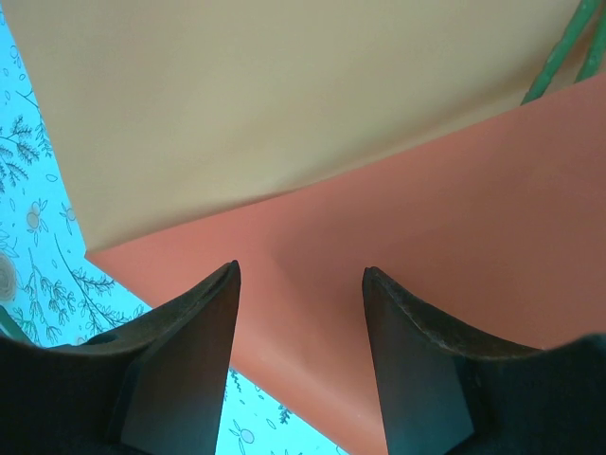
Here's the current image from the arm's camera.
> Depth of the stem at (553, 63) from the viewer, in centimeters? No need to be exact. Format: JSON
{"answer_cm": 13}
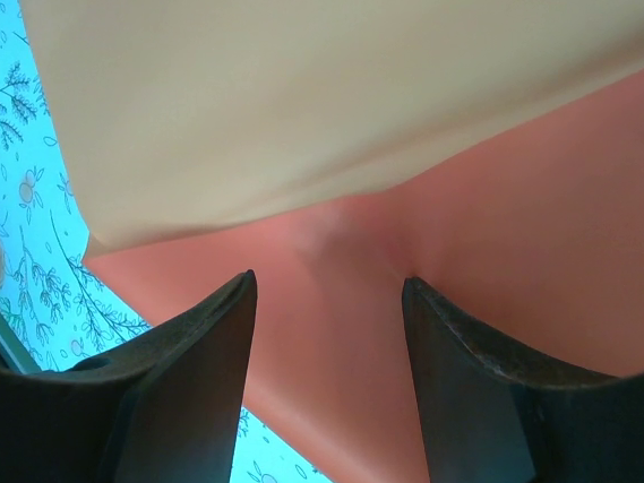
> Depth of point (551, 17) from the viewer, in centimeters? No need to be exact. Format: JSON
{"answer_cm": 12}
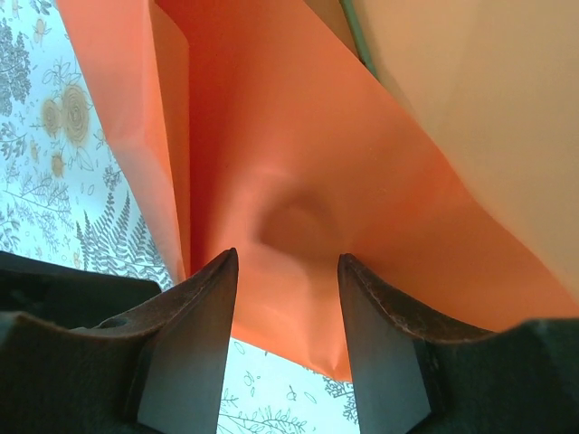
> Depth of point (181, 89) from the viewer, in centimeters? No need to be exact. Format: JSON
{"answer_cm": 17}
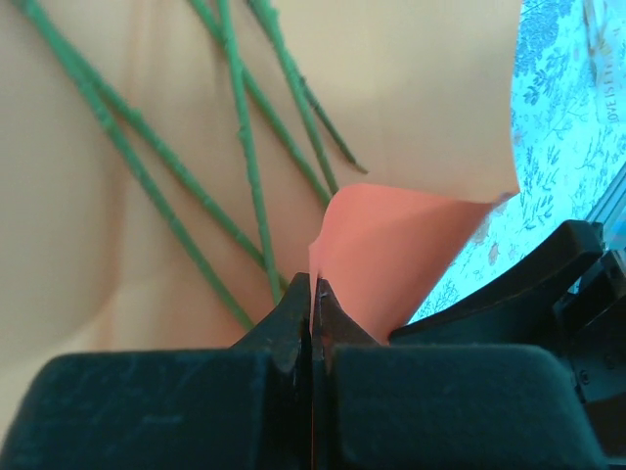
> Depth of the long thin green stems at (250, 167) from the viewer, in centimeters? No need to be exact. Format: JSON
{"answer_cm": 17}
